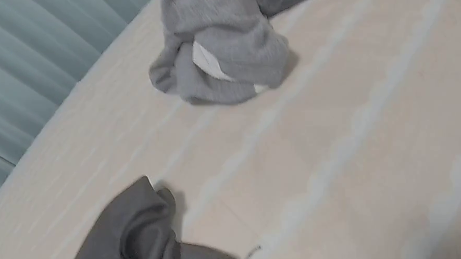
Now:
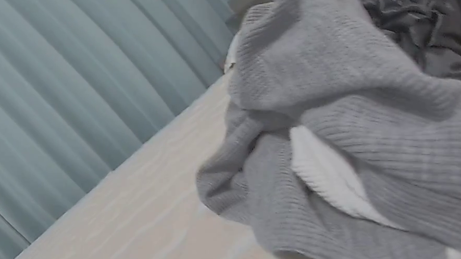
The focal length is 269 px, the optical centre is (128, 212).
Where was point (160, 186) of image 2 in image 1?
[125, 83]
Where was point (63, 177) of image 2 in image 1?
[31, 93]
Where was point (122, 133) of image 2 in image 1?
[76, 43]
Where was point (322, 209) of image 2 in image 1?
[208, 79]
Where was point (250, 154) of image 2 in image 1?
[177, 55]
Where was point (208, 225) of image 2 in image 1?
[160, 99]
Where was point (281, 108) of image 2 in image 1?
[186, 31]
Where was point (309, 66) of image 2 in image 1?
[195, 13]
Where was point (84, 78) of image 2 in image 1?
out of view
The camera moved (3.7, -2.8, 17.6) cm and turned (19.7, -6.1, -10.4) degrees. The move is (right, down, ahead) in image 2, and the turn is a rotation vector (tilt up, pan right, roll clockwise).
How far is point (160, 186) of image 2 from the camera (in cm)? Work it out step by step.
In image 1: (125, 83)
Lens distortion: too large to triangulate
Depth ≈ 41.6 cm
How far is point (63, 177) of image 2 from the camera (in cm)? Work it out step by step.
In image 1: (31, 93)
Lens distortion: too large to triangulate
Depth ≈ 128.4 cm
